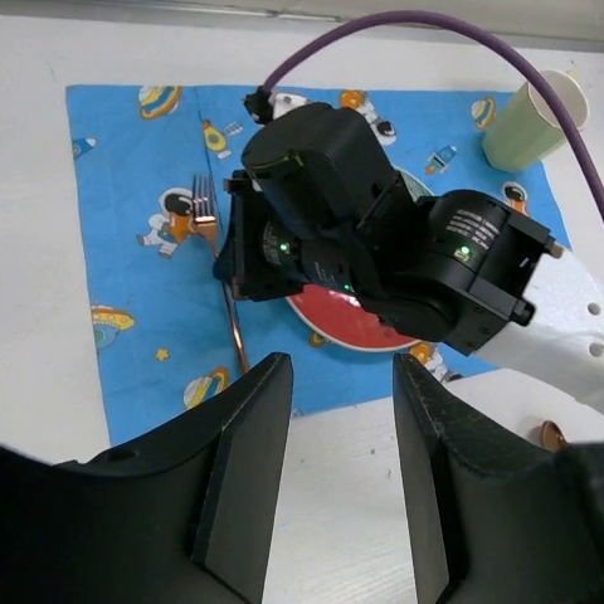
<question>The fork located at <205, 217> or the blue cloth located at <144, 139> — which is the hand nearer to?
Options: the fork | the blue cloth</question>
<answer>the fork</answer>
